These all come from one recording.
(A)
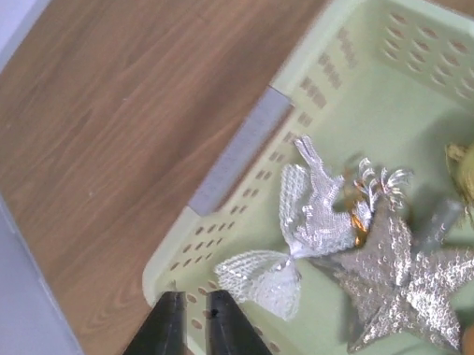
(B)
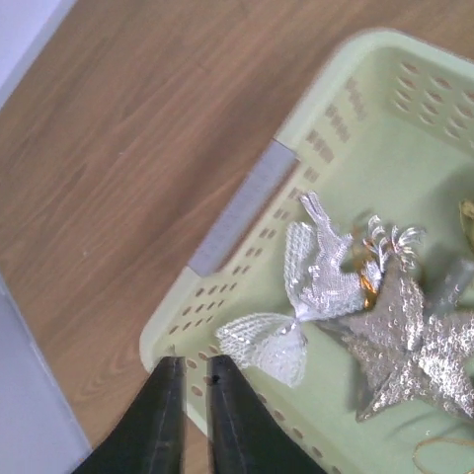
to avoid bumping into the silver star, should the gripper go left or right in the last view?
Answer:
Left
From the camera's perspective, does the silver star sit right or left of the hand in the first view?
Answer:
Right
